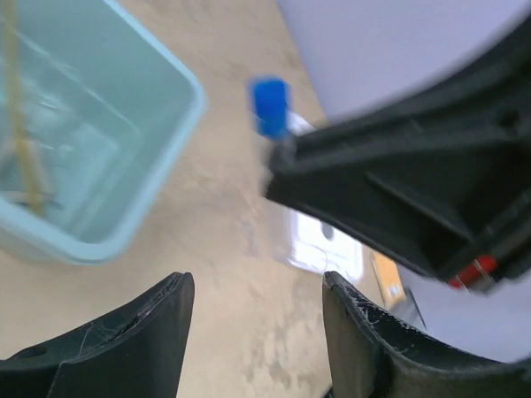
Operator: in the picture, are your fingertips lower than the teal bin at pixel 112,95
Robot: Yes.
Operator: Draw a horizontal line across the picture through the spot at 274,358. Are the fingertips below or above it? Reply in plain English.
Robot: In the picture, the fingertips are above the spot at 274,358.
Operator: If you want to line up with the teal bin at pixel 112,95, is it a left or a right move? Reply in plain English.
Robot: The teal bin at pixel 112,95 is positioned to the gripper's left.
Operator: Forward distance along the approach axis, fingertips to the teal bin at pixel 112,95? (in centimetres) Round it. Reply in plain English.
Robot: Depth-wise, along the approach, the teal bin at pixel 112,95 lies in front of the fingers by 28 cm.
